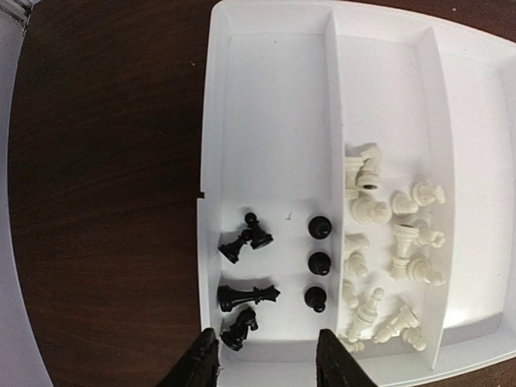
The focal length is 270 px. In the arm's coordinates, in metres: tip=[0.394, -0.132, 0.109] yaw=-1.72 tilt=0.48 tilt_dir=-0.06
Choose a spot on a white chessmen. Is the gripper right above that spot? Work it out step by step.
White chessmen: at (366, 314)
Where the gripper would land: (274, 285)
Error right in the picture ~ 0.066 m
Error up in the picture ~ -0.023 m
Picture right, in the arm's axes = (cos(yaw), sin(yaw)) = (cos(-1.72), sin(-1.72)) = (-0.149, -0.989)
Picture up, in the arm's axes = (-sin(yaw), cos(yaw)) = (0.989, -0.149)
Move = error right * picture right + error up * picture up = 0.066 * (-0.149, -0.989) + (-0.023) * (0.989, -0.149) = (-0.033, -0.062) m
New position = tip + move = (0.394, -0.132) + (-0.033, -0.062) = (0.361, -0.194) m
Distance to move = sqrt((-0.033)**2 + (-0.062)**2) = 0.070 m
Lined up (within 0.02 m)? 0.070 >= 0.02, so no
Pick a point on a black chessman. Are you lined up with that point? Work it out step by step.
Black chessman: at (234, 338)
Where the gripper would land: (274, 285)
Error right in the picture ~ -0.028 m
Error up in the picture ~ -0.039 m
Picture right, in the arm's axes = (cos(yaw), sin(yaw)) = (cos(-1.72), sin(-1.72)) = (-0.149, -0.989)
Picture up, in the arm's axes = (-sin(yaw), cos(yaw)) = (0.989, -0.149)
Move = error right * picture right + error up * picture up = -0.028 * (-0.149, -0.989) + (-0.039) * (0.989, -0.149) = (-0.034, 0.034) m
New position = tip + move = (0.394, -0.132) + (-0.034, 0.034) = (0.360, -0.098) m
Distance to move = sqrt((-0.034)**2 + 0.034**2) = 0.048 m
Lined up (within 0.02 m)? 0.048 >= 0.02, so no
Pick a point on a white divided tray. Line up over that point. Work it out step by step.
White divided tray: at (312, 81)
Where the gripper would land: (274, 285)
Error right in the picture ~ 0.028 m
Error up in the picture ~ 0.147 m
Picture right, in the arm's axes = (cos(yaw), sin(yaw)) = (cos(-1.72), sin(-1.72)) = (-0.149, -0.989)
Picture up, in the arm's axes = (-sin(yaw), cos(yaw)) = (0.989, -0.149)
Move = error right * picture right + error up * picture up = 0.028 * (-0.149, -0.989) + 0.147 * (0.989, -0.149) = (0.141, -0.050) m
New position = tip + move = (0.394, -0.132) + (0.141, -0.050) = (0.535, -0.182) m
Distance to move = sqrt(0.141**2 + (-0.050)**2) = 0.150 m
Already lined up (within 0.02 m)? 0.150 >= 0.02, so no
